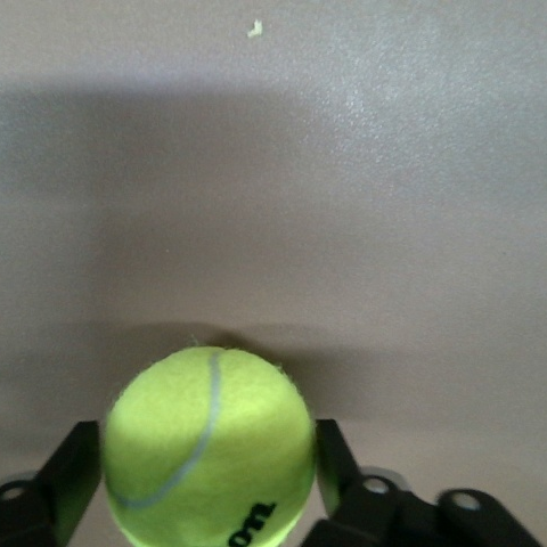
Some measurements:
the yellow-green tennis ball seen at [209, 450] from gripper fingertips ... 0.046 m
